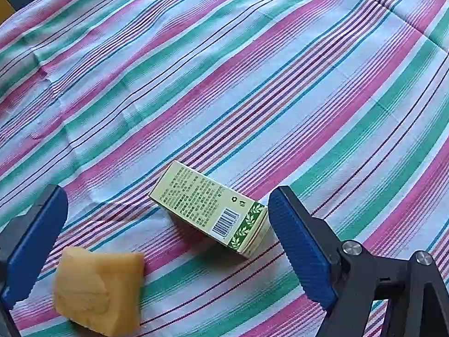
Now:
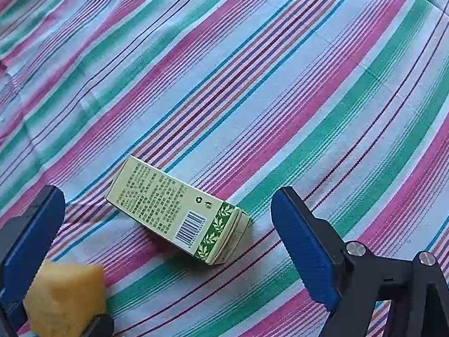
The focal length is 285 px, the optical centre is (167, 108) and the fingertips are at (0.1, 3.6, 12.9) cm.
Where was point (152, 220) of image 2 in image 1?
[192, 215]
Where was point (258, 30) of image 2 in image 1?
[287, 63]
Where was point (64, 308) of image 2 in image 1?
[108, 287]
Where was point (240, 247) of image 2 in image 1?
[263, 245]
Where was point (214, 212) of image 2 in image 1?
[246, 209]
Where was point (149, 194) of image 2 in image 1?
[190, 193]
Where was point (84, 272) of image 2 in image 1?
[124, 260]
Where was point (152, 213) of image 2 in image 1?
[192, 209]
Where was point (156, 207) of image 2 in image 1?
[196, 204]
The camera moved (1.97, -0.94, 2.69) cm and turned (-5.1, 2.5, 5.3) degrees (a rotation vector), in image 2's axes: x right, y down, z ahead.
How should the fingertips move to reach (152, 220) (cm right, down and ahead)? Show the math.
Same point in image 1: (192, 215)
Lens distortion: too large to triangulate
Depth ≈ 13.4 cm
Right of the camera ≈ -0.7 cm
Down from the camera ≈ 5.6 cm
Offset = (right, down, depth) − fingertips = (-0.7, 5.6, 13.4) − (0.1, 3.6, 12.9) = (-0.8, 2.0, 0.5) cm
Between the fingers? no
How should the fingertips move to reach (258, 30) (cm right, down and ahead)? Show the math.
Same point in image 1: (287, 63)
Lens distortion: too large to triangulate
Depth ≈ 19.1 cm
Right of the camera ≈ 6.5 cm
Down from the camera ≈ -5.5 cm
Offset = (right, down, depth) − fingertips = (6.5, -5.5, 19.1) − (0.1, 3.6, 12.9) = (6.4, -9.1, 6.2) cm
Between the fingers? no
